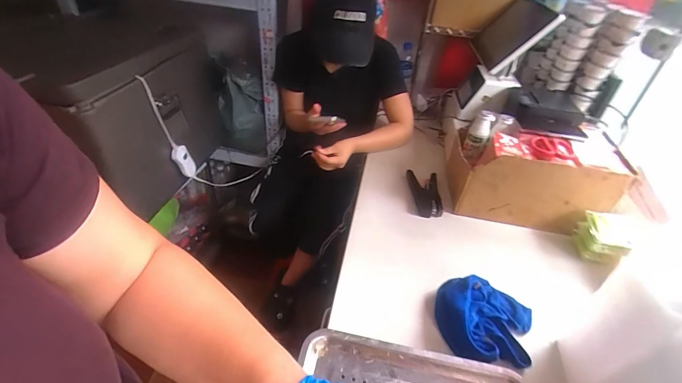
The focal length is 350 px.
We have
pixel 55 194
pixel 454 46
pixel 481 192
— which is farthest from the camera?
pixel 454 46

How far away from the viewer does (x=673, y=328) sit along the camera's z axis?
39.1 centimetres

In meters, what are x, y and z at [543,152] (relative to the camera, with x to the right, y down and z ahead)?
(0.438, -0.085, 0.747)

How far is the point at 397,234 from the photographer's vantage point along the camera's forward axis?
0.834 meters

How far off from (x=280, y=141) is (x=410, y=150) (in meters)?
0.550

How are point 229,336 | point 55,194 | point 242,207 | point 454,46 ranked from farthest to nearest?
point 242,207 > point 454,46 > point 229,336 > point 55,194

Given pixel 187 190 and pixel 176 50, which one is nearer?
pixel 176 50

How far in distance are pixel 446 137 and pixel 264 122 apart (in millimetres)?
680

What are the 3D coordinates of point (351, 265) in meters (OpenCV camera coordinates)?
(0.024, 0.166, 0.777)

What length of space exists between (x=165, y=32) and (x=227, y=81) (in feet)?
0.907

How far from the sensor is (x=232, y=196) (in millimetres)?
1549

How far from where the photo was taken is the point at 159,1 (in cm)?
119.2

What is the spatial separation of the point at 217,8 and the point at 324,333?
107.7cm

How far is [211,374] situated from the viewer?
26.6 cm

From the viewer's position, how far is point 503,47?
3.830 ft

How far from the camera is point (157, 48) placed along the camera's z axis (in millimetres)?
1268

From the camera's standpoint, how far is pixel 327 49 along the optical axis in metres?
0.984

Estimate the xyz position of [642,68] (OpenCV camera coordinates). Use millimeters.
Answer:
(693, -282, 793)

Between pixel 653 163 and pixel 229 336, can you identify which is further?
pixel 653 163

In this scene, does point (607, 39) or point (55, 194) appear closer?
point (55, 194)

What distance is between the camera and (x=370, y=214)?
0.865 metres

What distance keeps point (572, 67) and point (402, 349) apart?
83.9cm

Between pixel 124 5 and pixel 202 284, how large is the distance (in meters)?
1.357
